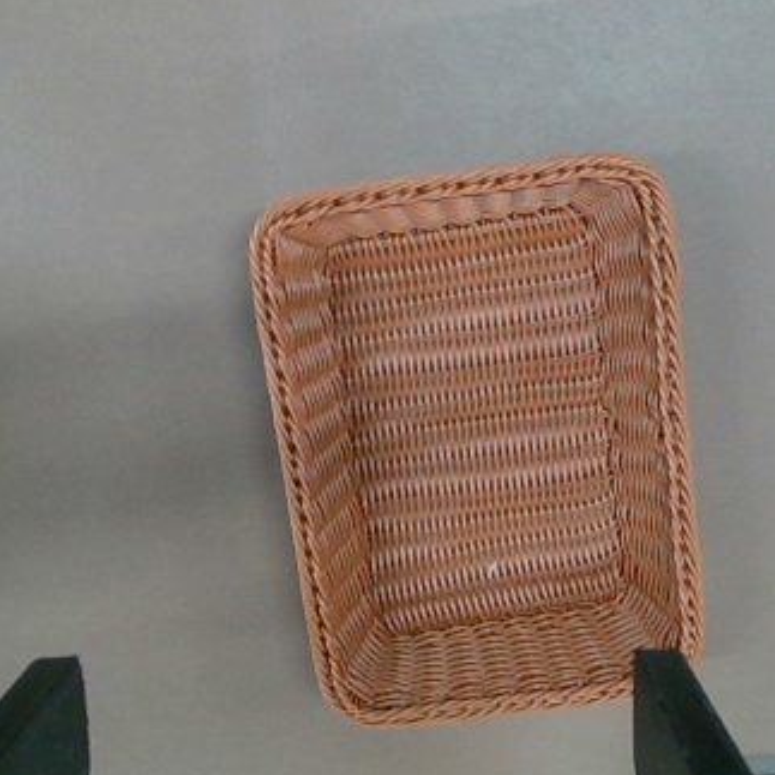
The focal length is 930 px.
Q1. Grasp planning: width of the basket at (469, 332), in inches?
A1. 9.4 inches

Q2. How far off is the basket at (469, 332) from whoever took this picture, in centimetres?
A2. 59.7 centimetres

